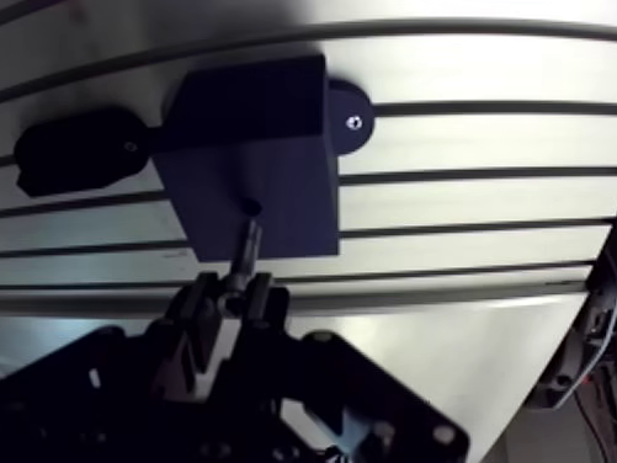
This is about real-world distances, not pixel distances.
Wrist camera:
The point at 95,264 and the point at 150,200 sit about 10.3 cm from each other.
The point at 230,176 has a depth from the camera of 20.0 cm.
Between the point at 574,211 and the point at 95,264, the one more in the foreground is the point at 574,211.
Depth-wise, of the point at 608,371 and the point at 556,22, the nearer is the point at 556,22.
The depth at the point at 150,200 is 31.2 cm.
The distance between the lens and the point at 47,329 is 43.7 cm.
